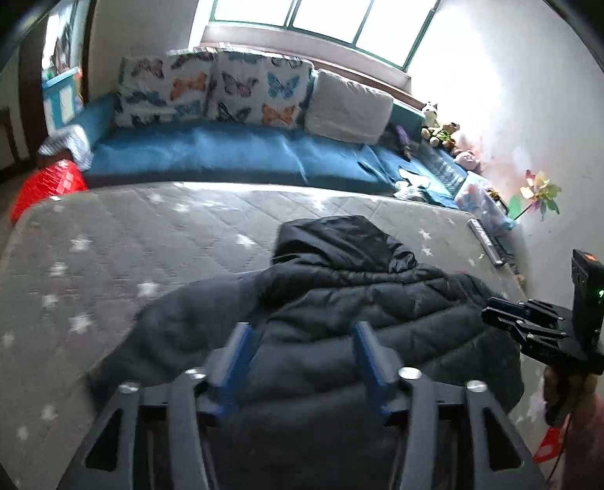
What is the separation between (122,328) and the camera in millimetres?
244

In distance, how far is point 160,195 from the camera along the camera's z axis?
0.404m

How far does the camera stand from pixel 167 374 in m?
0.140

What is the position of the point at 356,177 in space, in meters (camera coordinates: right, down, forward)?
(0.331, -0.412, 1.388)

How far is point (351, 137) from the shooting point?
1.817 metres

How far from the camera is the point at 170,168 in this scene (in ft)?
3.323

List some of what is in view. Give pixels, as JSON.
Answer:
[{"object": "red crate", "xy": [48, 185]}]

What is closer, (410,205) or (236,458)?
(236,458)

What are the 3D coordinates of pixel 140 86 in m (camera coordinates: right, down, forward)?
(-1.075, -1.093, 1.062)

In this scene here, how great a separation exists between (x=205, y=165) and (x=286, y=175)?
42.2cm

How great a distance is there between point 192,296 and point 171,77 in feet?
5.579

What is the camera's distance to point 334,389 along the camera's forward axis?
0.163 metres

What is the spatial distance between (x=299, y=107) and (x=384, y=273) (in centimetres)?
171.3

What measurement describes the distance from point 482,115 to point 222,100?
7.610 ft

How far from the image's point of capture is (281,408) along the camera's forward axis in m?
0.144

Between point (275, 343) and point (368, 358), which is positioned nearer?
point (368, 358)

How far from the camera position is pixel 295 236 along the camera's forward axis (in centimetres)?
31.3

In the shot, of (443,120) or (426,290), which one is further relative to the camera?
(443,120)
